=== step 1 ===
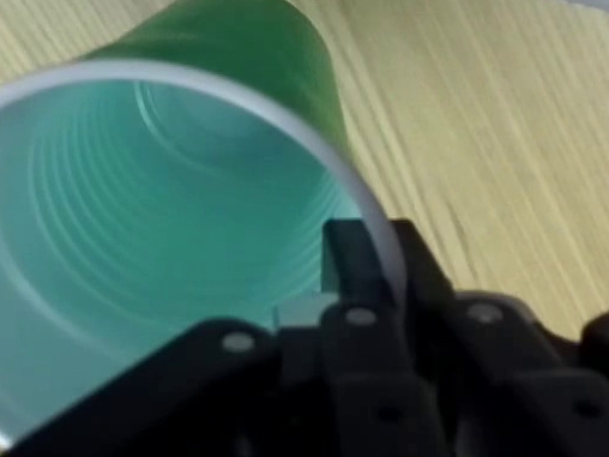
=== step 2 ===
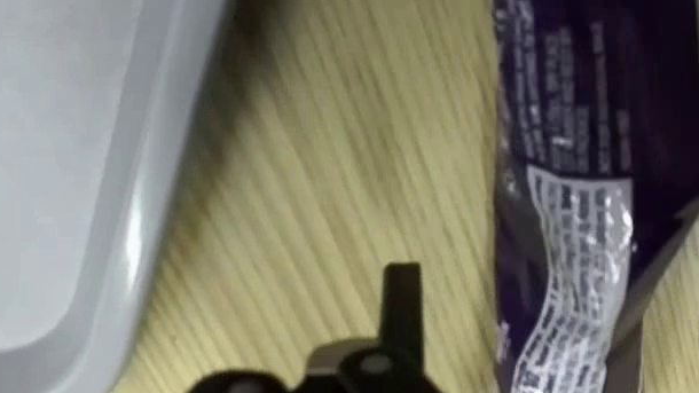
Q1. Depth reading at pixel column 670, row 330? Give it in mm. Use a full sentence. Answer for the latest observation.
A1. The z-distance from the camera to pixel column 670, row 330 is 199 millimeters.

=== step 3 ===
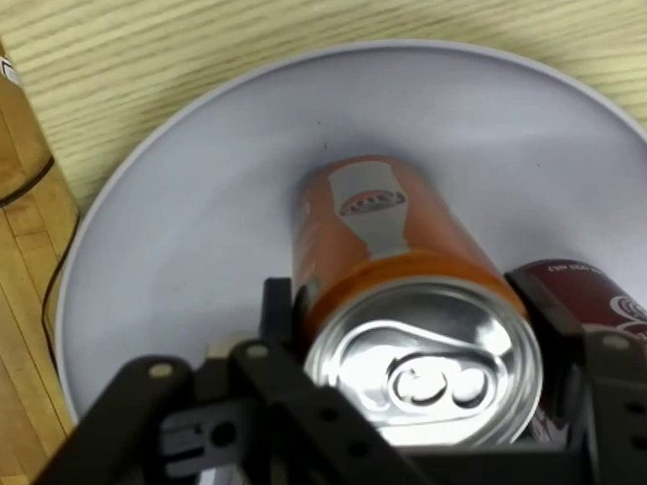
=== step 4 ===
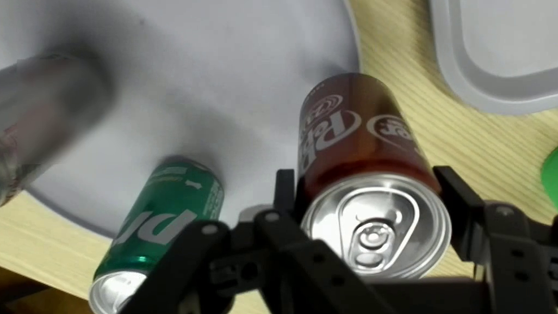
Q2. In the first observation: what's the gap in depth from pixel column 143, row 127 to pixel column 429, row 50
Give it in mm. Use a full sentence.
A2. From the camera, pixel column 429, row 50 is more distant than pixel column 143, row 127 by 56 millimeters.

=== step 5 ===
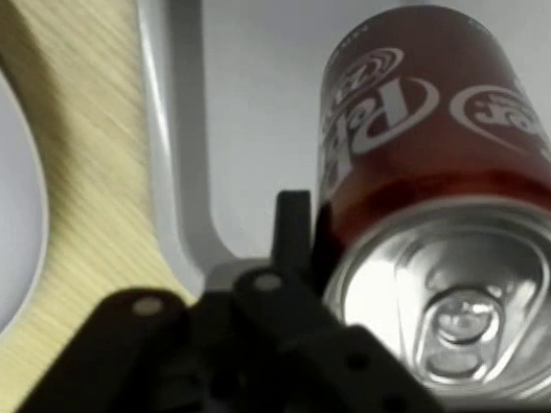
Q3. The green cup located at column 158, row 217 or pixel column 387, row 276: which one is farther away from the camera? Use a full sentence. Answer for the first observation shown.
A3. In terms of distance to the camera, between the green cup located at column 158, row 217 and pixel column 387, row 276 the larger belongs to the green cup located at column 158, row 217.

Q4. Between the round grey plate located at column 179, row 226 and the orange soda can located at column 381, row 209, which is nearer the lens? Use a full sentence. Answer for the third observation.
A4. Depth-wise, of the orange soda can located at column 381, row 209 and the round grey plate located at column 179, row 226, the nearer is the orange soda can.

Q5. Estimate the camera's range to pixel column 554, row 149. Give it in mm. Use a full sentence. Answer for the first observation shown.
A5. From where the picture was taken, pixel column 554, row 149 is about 316 millimeters away.

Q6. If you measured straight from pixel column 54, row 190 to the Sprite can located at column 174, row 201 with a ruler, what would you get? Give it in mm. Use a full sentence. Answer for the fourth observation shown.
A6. The Euclidean distance from pixel column 54, row 190 to the Sprite can located at column 174, row 201 measures 120 millimeters.

